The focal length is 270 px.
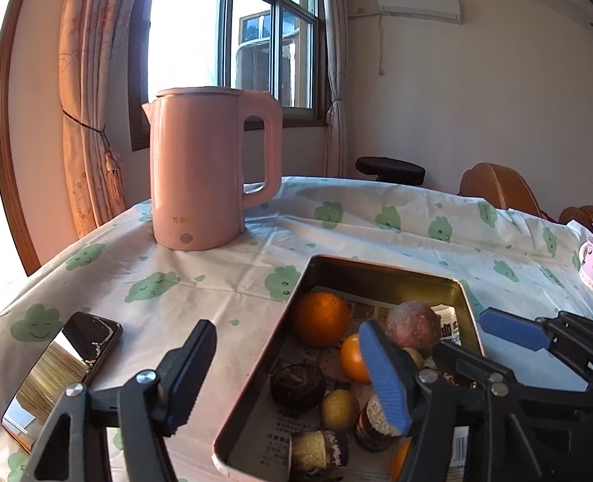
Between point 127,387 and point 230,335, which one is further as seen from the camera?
point 230,335

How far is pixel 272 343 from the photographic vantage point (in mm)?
164

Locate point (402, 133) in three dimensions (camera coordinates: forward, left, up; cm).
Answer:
(222.0, -100.9, 102.4)

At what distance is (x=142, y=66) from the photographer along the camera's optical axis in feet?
2.425

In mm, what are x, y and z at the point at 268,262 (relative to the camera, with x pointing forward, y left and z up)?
(314, 34, -25)

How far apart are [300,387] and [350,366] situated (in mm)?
43

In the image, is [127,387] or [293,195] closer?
[127,387]

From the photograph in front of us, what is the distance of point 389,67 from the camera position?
6.562 ft

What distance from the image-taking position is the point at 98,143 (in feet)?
2.024

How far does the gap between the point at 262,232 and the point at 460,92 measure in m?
2.490

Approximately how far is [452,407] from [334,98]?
2.438 meters

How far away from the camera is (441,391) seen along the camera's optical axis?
63mm

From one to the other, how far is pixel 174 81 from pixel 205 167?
1062 mm

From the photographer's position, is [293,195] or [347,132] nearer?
[293,195]

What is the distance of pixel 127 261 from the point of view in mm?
294

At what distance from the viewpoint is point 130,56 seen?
66.6 cm

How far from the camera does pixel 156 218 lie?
0.328 metres
